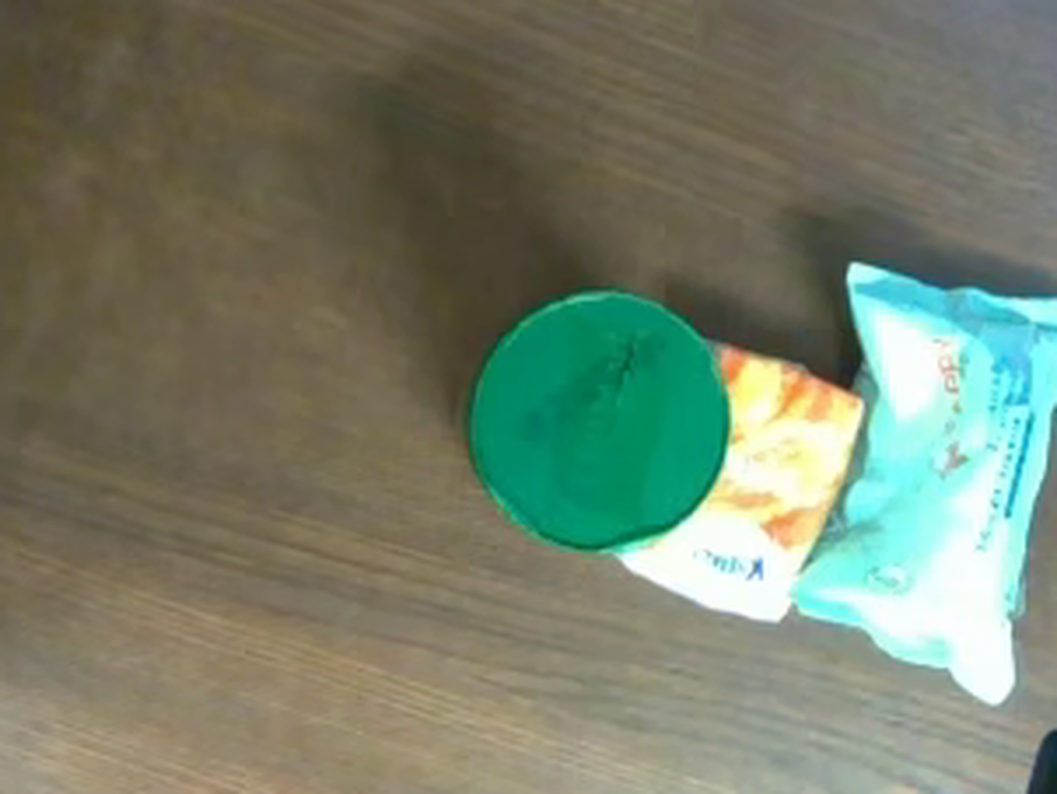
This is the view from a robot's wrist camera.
quick one: does the green-lidded jar @ x=596, y=403 move right or left to get to the teal tissue packet @ x=971, y=351? Answer: right
Can you confirm whether the green-lidded jar @ x=596, y=403 is wider than 2 in? Write 1 for yes and 0 for no. Answer: 1
